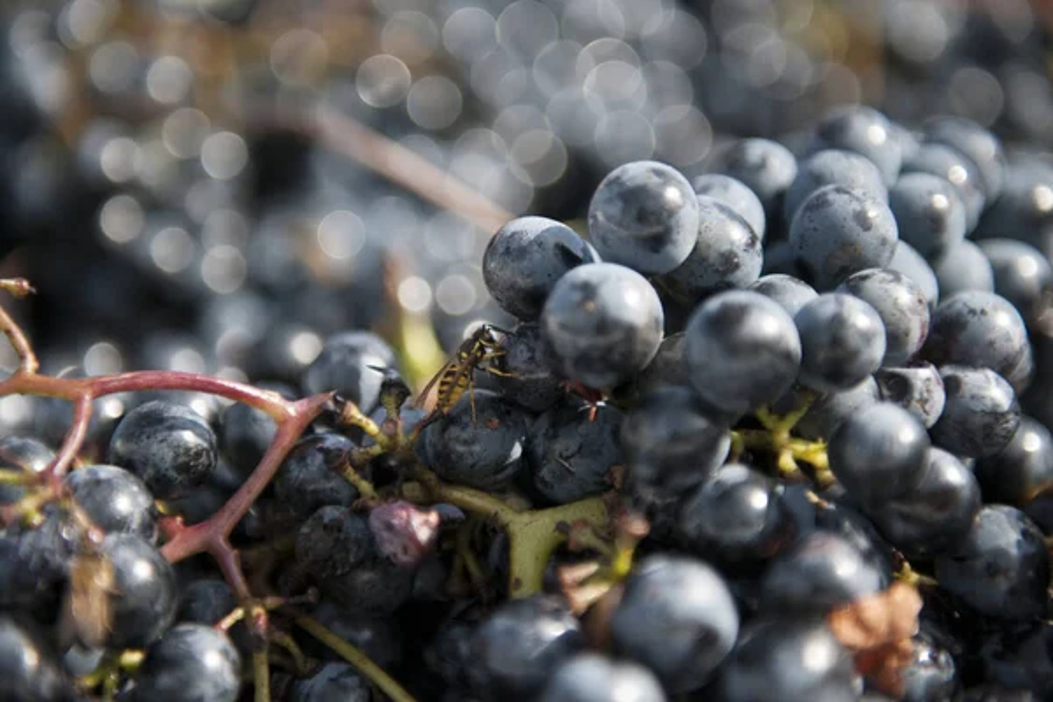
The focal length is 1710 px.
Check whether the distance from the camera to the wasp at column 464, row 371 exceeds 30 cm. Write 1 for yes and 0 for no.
0
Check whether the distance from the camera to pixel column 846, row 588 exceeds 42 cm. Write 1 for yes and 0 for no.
0
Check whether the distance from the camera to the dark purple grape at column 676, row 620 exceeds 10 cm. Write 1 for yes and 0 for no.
1
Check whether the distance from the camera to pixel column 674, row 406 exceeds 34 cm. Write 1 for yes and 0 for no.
0
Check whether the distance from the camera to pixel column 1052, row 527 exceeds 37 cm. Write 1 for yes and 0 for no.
0
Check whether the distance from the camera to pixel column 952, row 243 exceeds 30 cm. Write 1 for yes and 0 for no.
0
